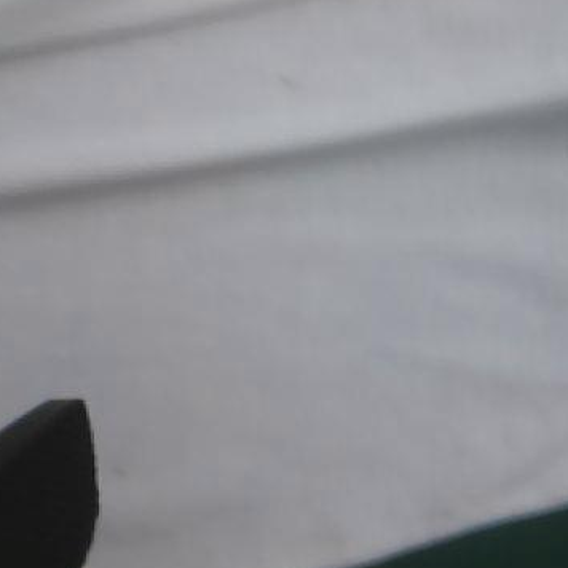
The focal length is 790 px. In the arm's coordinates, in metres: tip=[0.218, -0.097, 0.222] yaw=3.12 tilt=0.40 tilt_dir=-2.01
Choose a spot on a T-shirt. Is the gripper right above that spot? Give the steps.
T-shirt: at (340, 302)
Going straight down, the gripper lands at: (297, 341)
Offset right in the picture ~ 0.015 m
Offset up in the picture ~ 0.012 m
Picture right, in the arm's axes = (cos(yaw), sin(yaw)) = (cos(3.12), sin(3.12)) = (-1.000, 0.022)
Picture up, in the arm's axes = (-sin(yaw), cos(yaw)) = (-0.022, -1.000)
Move = offset right * picture right + offset up * picture up = 0.015 * (-1.000, 0.022) + 0.012 * (-0.022, -1.000) = (-0.015, -0.012) m
Target = tip + move = (0.218, -0.097) + (-0.015, -0.012) = (0.203, -0.109) m
Distance to move = sqrt((-0.015)**2 + (-0.012)**2) = 0.019 m
Lined up (within 0.02 m)? 0.019 < 0.02, so yes
